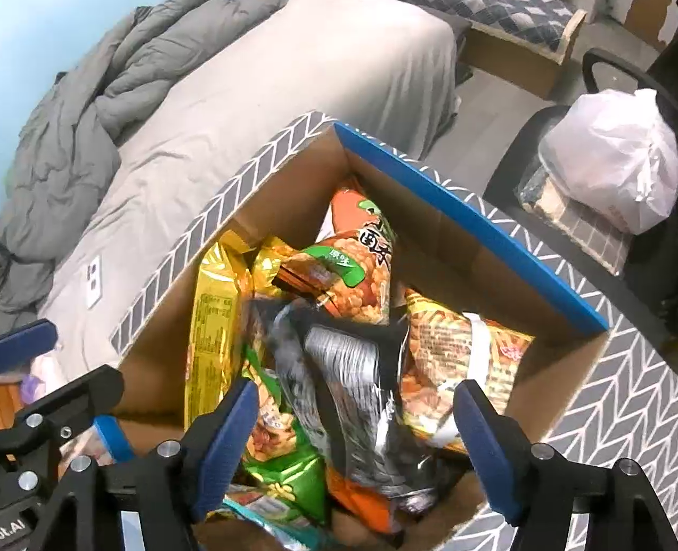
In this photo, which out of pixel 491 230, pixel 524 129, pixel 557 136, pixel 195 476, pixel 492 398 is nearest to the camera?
pixel 195 476

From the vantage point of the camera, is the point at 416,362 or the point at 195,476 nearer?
the point at 195,476

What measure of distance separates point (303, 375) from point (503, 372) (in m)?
0.09

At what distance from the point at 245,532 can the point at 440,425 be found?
0.686 feet

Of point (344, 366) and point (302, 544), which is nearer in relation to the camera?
point (344, 366)

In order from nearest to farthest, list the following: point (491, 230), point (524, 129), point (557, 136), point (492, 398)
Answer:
1. point (492, 398)
2. point (491, 230)
3. point (557, 136)
4. point (524, 129)

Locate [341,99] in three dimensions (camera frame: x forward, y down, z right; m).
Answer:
(0.720, -0.430, 0.001)

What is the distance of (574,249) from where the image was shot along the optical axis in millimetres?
300

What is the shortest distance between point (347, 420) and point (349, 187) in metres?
0.18

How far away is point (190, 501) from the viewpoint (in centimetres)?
6.1

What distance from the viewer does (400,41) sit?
73.7 cm

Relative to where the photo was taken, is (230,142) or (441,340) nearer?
(441,340)

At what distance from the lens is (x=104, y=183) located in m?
0.82

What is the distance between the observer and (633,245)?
401 mm

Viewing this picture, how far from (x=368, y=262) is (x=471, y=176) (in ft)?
3.40

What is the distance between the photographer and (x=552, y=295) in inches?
6.08

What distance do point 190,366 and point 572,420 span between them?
29.8 cm

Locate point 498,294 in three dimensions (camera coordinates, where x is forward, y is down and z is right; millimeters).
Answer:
(216, 13, 114)

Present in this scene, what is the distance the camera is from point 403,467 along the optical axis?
11.9 centimetres

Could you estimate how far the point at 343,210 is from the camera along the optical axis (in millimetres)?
226

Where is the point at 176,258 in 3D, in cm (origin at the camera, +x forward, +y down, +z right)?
(34.0, -2.1, -18.4)

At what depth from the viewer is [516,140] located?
560mm

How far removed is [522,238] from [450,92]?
3.139ft
